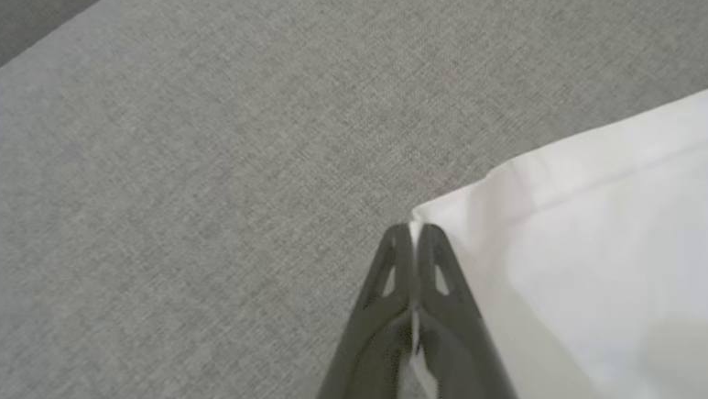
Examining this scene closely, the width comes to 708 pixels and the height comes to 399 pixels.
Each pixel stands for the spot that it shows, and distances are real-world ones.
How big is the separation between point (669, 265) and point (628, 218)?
0.016m

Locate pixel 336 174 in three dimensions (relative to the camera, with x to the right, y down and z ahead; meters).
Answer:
(-0.005, -0.007, 0.136)

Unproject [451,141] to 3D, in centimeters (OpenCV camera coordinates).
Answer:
(3.0, -1.8, 13.5)

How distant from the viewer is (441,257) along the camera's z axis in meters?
0.091

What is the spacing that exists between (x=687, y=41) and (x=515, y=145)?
7.5cm

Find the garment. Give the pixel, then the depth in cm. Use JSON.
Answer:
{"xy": [650, 260], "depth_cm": 11.2}

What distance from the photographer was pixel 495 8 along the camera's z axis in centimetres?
15.1

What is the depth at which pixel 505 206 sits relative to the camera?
0.400 ft

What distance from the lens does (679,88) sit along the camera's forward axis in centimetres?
13.4

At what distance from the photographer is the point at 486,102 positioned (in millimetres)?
139

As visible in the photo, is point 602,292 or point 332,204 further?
point 332,204

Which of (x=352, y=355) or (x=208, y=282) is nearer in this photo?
(x=352, y=355)

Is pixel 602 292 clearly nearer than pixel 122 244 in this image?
Yes

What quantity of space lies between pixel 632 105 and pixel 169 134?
0.146 meters

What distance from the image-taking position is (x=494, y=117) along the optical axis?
13.7cm

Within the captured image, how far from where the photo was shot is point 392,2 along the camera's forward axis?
0.157 meters

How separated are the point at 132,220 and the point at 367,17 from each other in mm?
98

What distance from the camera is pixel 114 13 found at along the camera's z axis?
0.178 metres
